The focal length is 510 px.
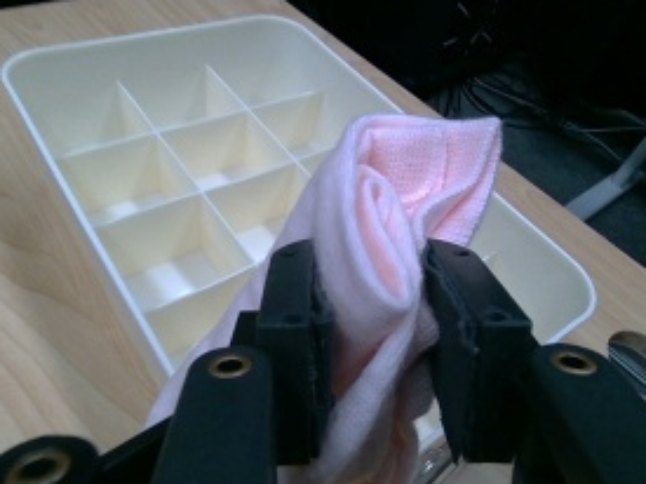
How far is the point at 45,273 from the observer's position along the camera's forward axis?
287 millimetres

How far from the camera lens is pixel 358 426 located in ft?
0.268

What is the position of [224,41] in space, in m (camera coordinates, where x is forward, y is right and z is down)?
(0.359, -0.069, -0.141)

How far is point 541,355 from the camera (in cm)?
6.8

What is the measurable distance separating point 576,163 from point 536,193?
1.404 meters

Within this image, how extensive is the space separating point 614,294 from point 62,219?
14.74 inches

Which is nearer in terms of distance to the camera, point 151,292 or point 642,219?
point 151,292

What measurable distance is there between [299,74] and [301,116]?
3.8 centimetres

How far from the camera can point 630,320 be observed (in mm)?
348

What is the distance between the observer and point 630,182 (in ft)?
4.986

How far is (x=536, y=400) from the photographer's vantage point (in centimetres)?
6.4

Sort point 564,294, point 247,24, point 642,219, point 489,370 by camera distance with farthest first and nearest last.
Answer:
point 642,219, point 247,24, point 564,294, point 489,370

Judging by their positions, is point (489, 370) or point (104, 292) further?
point (104, 292)

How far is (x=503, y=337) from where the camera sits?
69mm

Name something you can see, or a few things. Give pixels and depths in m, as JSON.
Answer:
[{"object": "folded pink cloth", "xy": [393, 217], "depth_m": 0.096}]

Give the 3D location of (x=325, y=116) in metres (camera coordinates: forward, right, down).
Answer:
(0.374, 0.002, -0.092)

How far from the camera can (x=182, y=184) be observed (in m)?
0.303

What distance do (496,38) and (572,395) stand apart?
6.462 ft
